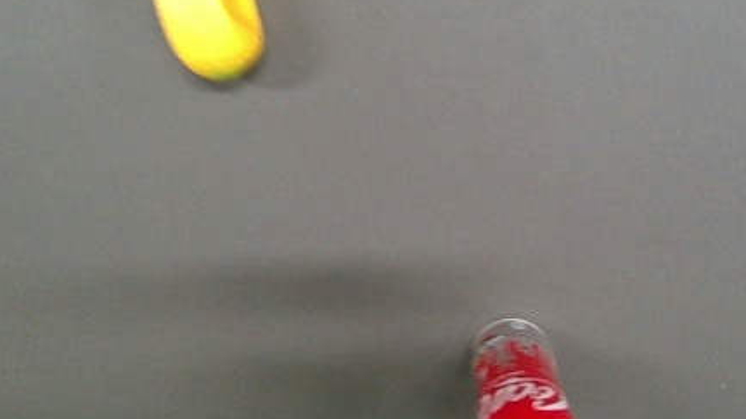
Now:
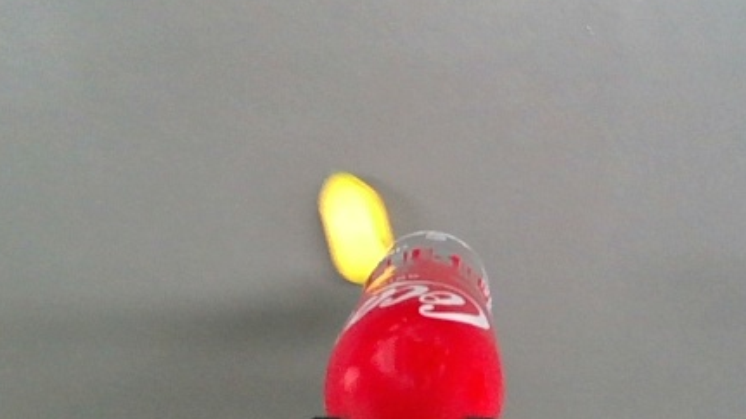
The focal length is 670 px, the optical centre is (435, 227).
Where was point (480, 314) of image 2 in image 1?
moved
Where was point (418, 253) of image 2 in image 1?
moved
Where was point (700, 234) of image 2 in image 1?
[692, 12]
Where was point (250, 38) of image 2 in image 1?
out of view
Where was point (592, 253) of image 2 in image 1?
[539, 38]
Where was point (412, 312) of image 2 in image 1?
moved
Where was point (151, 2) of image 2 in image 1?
out of view
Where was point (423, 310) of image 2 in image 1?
moved
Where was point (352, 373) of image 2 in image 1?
moved
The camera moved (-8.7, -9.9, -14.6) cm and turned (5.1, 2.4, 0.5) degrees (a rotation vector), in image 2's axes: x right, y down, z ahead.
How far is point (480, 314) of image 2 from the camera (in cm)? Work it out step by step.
Same point in image 1: it moved, so can't triangulate
Depth ≈ 18.6 cm
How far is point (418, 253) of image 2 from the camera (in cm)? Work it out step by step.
Same point in image 1: it moved, so can't triangulate
Depth ≈ 23.2 cm
